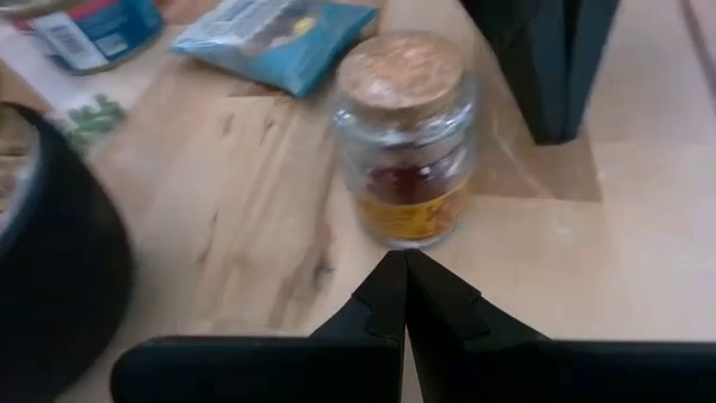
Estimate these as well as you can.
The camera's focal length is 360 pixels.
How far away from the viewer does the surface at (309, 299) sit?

Approximately 0.121 meters.

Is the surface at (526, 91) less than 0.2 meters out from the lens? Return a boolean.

true

